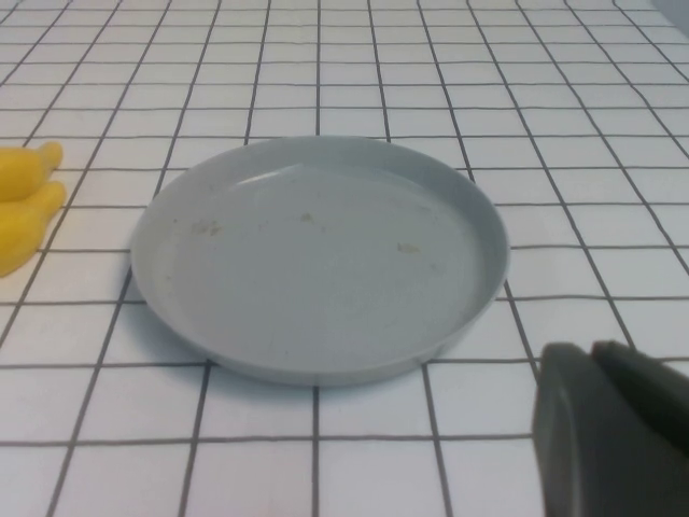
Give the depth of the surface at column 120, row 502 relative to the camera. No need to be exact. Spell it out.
Ten inches
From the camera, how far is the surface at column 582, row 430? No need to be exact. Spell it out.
Three inches
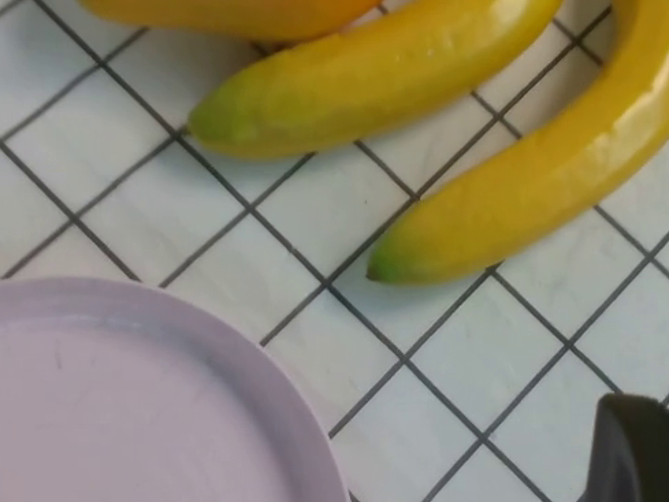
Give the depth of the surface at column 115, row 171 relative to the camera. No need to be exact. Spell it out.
Twelve inches
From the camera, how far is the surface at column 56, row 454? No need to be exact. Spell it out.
Eleven inches
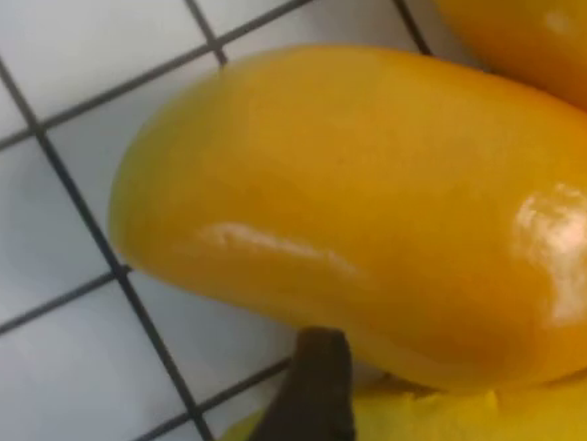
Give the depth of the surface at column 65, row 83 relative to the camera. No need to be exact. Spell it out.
Eight inches
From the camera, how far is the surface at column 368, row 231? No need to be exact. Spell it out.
Six inches
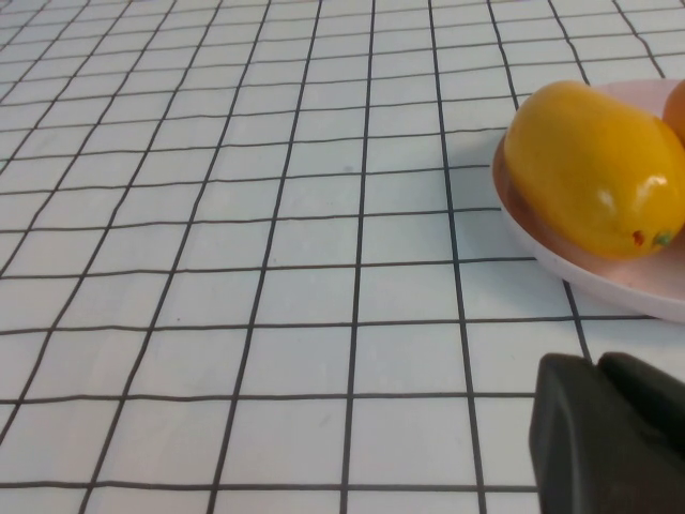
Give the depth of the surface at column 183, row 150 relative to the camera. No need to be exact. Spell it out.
Seventeen inches
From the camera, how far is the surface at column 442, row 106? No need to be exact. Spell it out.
Seventeen inches
